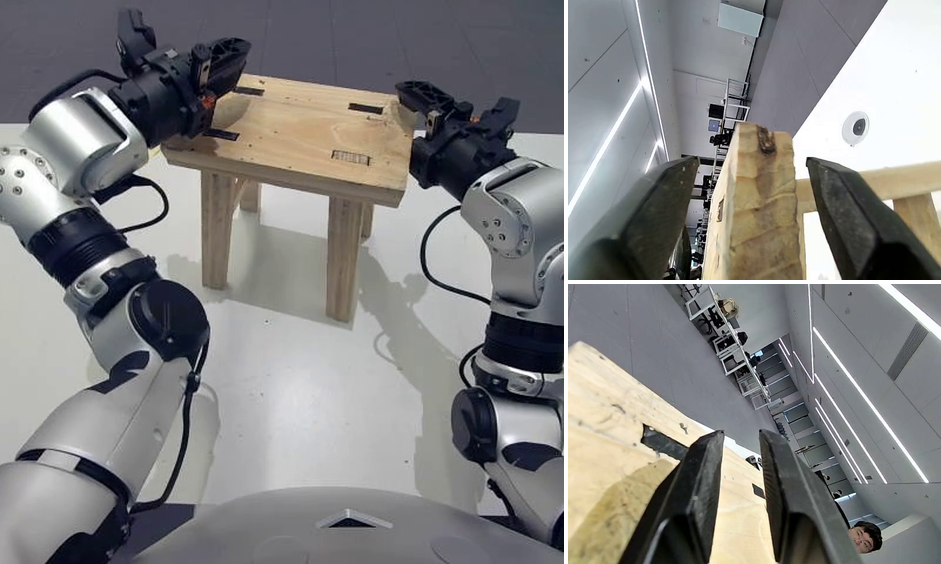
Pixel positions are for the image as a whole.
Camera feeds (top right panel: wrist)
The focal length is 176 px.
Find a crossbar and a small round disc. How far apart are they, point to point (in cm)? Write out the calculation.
Crossbar: pixel (894, 178), depth ≈ 11.2 cm
Small round disc: pixel (855, 127), depth ≈ 30.0 cm
Gap across the image ≈ 10.1 cm
Depth gap = 30.0 - 11.2 = 18.8 cm
Total distance = √(gap across the image² + depth gap²) = √(10.1² + 18.8²) = 21.3 cm
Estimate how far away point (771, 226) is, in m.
0.061
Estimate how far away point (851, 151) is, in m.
0.301
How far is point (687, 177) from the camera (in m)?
0.082
